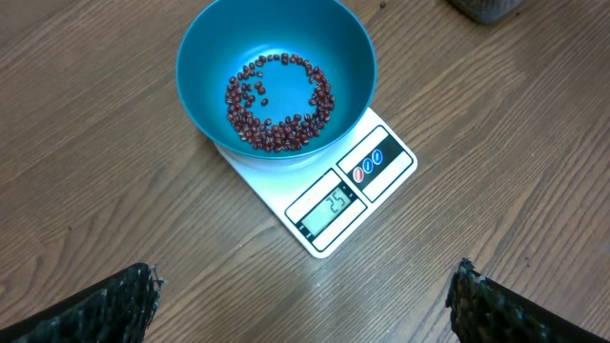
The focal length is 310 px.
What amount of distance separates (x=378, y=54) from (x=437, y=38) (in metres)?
0.081

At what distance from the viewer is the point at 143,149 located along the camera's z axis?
33.8 cm

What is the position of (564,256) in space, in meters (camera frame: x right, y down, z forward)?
(0.274, 0.090, 0.325)

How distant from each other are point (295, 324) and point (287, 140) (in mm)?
178

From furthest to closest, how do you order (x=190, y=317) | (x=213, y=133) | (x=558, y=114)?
(x=558, y=114) → (x=190, y=317) → (x=213, y=133)

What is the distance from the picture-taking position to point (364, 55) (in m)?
0.273

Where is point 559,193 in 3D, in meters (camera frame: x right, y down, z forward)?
(0.284, 0.024, 0.343)

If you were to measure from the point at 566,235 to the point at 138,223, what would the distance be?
1.489 ft

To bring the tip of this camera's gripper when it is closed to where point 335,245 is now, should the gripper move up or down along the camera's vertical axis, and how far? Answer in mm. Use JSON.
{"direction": "down", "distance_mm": 38}

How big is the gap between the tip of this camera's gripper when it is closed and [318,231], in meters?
0.211

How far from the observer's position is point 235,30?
29.5 centimetres

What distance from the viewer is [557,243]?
328 mm

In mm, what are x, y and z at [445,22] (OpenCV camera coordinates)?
(181, -194, 399)

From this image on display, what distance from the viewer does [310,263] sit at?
0.313 meters

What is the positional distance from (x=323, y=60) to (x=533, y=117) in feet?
0.862

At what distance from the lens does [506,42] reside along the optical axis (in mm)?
394

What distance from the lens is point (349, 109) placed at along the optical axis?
0.293m

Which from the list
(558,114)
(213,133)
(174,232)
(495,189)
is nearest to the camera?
(213,133)

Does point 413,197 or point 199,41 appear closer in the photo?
point 199,41

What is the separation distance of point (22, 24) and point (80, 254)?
295 millimetres

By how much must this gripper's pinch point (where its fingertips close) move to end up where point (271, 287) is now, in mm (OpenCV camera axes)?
(-34, 80, 210)

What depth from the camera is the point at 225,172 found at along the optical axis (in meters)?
0.335

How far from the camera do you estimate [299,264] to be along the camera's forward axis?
31.2 centimetres

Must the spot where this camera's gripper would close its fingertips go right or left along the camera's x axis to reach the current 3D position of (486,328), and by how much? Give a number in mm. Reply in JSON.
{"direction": "right", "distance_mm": 48}

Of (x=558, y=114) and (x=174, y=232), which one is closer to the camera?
(x=174, y=232)

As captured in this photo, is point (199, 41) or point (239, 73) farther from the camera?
point (239, 73)

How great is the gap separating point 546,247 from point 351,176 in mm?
224
